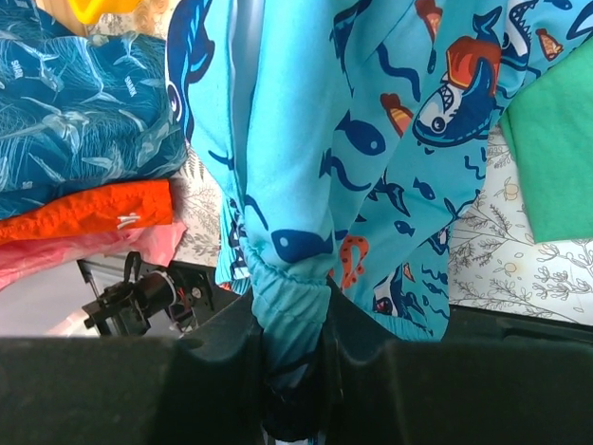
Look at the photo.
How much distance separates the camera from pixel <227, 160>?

10.3cm

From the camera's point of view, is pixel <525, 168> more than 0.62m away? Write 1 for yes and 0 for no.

0

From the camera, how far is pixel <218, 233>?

52.2cm

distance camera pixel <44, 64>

44.1cm

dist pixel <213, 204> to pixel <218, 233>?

4.4cm

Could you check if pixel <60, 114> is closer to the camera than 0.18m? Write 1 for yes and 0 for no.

0

